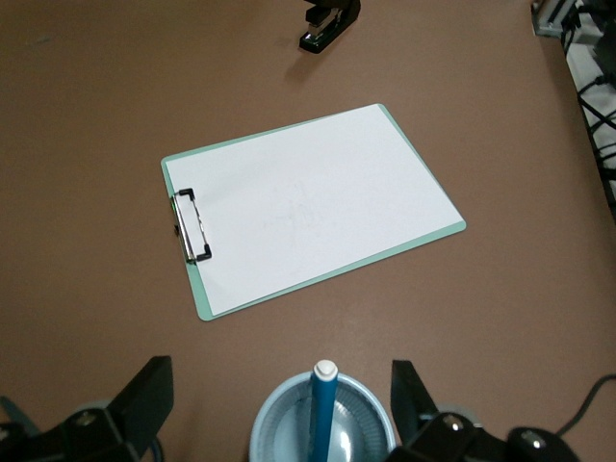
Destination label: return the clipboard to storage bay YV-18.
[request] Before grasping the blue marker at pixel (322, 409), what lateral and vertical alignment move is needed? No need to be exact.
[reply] 0.02 m right, then 0.06 m down
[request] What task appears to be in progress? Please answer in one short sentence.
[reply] A robot appears to be preparing to write or draw on a clipboard.
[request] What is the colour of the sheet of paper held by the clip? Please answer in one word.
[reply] White
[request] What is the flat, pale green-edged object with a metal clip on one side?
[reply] A clipboard
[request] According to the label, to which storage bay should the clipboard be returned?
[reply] Storage bay YV-18
